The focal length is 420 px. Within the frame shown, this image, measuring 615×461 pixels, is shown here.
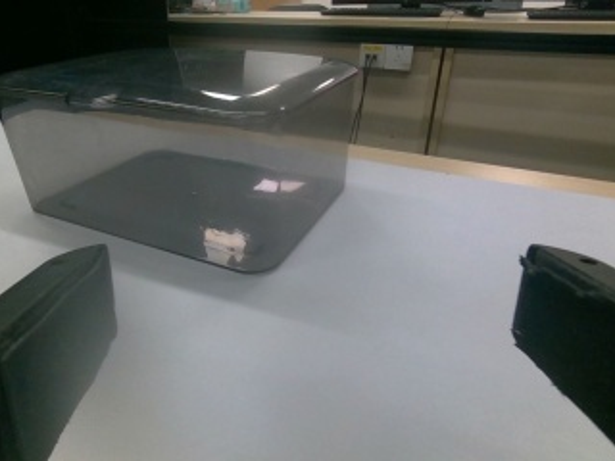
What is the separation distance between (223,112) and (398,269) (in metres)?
0.144

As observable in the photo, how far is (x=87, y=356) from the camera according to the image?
0.076 metres

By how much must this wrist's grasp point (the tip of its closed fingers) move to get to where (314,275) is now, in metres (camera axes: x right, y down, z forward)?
(0.004, 0.022, 0.148)

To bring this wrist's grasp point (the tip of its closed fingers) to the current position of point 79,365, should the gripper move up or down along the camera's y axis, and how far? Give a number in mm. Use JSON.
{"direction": "down", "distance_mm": 19}

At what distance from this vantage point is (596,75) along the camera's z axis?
1.253 m

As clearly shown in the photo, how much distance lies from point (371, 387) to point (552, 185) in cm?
35.6

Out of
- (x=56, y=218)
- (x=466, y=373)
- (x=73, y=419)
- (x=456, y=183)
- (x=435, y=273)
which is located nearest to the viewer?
(x=73, y=419)

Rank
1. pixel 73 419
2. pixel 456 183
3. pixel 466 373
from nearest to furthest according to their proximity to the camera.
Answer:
pixel 73 419 → pixel 466 373 → pixel 456 183

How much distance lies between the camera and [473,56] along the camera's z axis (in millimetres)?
1337

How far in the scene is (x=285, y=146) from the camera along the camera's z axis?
0.764ft

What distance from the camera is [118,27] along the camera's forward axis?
1309mm

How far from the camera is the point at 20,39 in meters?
1.250

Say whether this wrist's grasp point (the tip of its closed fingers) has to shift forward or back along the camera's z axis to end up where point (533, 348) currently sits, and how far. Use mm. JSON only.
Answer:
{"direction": "back", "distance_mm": 27}

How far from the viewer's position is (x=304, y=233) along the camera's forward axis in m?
0.298

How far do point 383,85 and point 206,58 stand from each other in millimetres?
1217

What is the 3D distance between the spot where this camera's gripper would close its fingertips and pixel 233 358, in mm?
111

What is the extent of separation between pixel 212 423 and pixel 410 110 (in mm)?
1444

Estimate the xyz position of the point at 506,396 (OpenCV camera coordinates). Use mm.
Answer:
(87, 73, 189)

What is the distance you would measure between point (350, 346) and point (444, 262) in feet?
0.334

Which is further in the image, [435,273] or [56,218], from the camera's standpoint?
[56,218]

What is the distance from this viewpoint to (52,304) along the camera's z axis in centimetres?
6.6

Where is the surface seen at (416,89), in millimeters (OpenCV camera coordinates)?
(361, -475, 1429)

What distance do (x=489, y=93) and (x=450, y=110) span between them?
123 mm

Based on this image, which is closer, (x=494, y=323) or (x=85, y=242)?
(x=494, y=323)

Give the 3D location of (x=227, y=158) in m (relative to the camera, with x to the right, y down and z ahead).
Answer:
(-0.043, -0.039, 0.221)

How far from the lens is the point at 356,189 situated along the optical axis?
1.219ft

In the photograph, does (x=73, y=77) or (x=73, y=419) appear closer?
(x=73, y=419)
